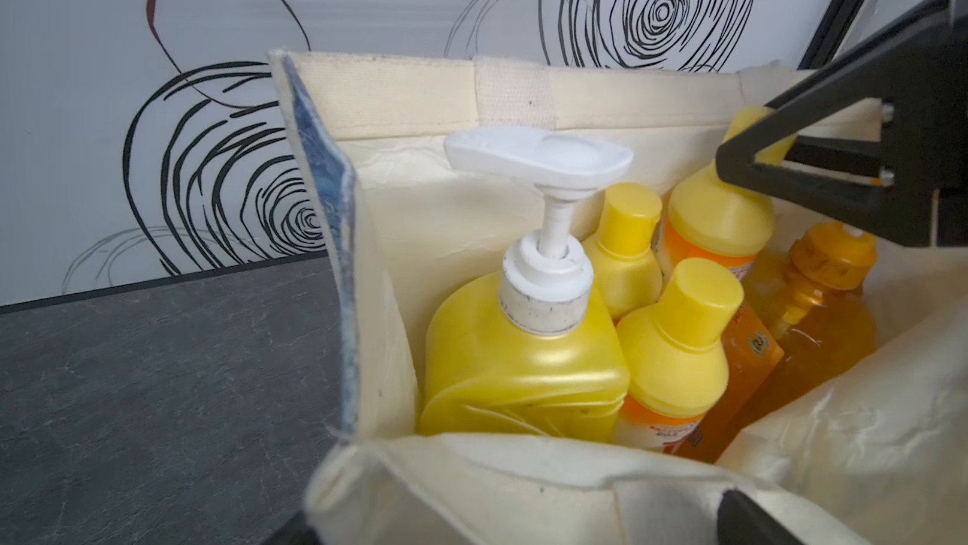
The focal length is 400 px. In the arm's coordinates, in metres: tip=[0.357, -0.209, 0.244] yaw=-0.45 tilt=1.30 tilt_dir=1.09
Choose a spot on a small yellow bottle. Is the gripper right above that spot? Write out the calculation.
Small yellow bottle: at (718, 219)
Spot straight below the gripper: below the image
Error right in the image: about 0.091 m
Error up in the image: about 0.123 m
Image right, in the arm's axes = (cos(yaw), sin(yaw)) = (cos(-0.45), sin(-0.45)) = (0.900, -0.435)
Image up, in the arm's axes = (-sin(yaw), cos(yaw)) = (0.435, 0.900)
Move = error right * image right + error up * image up = 0.091 * (0.900, -0.435) + 0.123 * (0.435, 0.900) = (0.135, 0.071) m
Goal = tip + move = (0.357, -0.209) + (0.135, 0.071) = (0.492, -0.138) m
Distance to move = sqrt(0.135^2 + 0.071^2) = 0.153 m
Lined up (within 0.02 m)? 0.153 >= 0.02, so no
